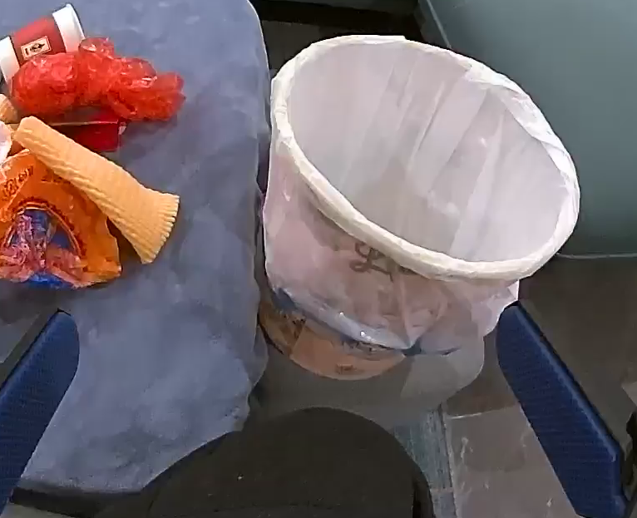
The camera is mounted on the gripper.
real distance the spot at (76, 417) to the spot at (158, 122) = 269 millimetres.
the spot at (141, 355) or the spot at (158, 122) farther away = The spot at (158, 122).
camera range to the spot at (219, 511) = 212 millimetres.
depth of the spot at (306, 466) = 242 millimetres.
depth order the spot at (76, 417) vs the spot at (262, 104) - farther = The spot at (262, 104).
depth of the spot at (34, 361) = 93 millimetres.
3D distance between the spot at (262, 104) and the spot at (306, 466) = 359 millimetres.
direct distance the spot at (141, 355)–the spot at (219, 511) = 141 millimetres.
